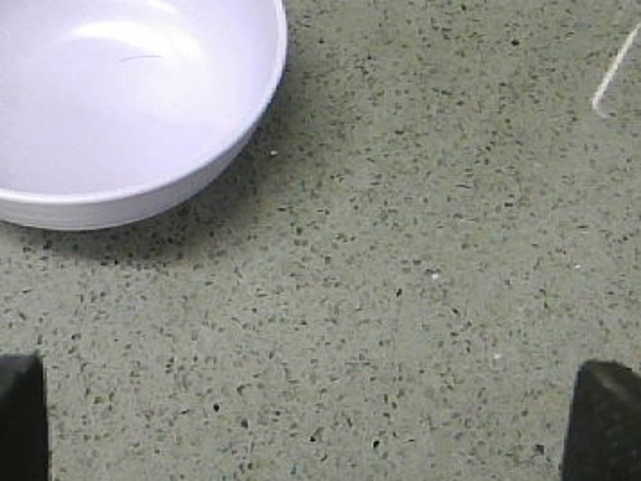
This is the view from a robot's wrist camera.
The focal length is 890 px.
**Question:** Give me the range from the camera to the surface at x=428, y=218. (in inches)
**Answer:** around 12.8 in

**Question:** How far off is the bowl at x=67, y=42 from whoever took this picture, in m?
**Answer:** around 0.323 m

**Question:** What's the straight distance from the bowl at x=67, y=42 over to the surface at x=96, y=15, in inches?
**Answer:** around 0.6 in

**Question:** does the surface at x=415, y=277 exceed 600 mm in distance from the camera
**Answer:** no

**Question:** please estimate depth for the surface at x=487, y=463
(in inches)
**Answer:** around 11.2 in

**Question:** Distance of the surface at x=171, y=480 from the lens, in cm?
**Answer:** around 27.0 cm

